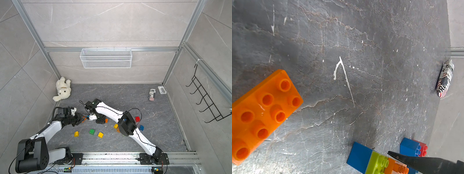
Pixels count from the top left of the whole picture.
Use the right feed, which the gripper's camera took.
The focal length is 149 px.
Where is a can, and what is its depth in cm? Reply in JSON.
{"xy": [444, 78], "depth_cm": 58.3}
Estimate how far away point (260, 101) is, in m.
0.102
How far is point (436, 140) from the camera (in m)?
0.767
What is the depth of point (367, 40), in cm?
20.0
